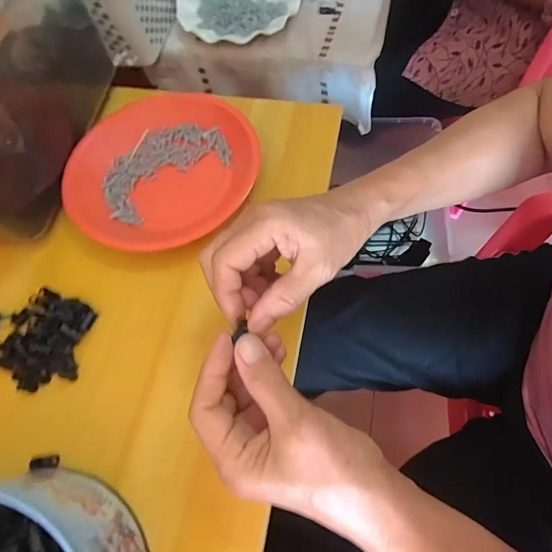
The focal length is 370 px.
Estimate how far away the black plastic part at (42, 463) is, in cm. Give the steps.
Edge pixels: (28, 464), (59, 460)
Actual size ≈ 2.4 cm
Apparent size = √((59 − 28)² + (464 − 460)²) = 31 px
Distance = focal length × actual size / apparent size = 370 × 2.4 / 31 = 28.6 cm
